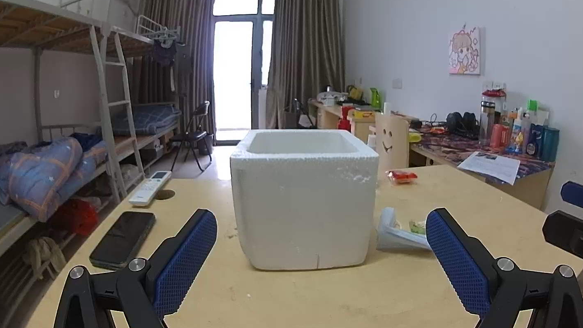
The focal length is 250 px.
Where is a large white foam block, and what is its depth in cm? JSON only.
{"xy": [303, 188], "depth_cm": 28.4}
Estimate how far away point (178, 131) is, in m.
3.351
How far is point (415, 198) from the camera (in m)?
0.540
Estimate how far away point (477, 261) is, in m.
0.067
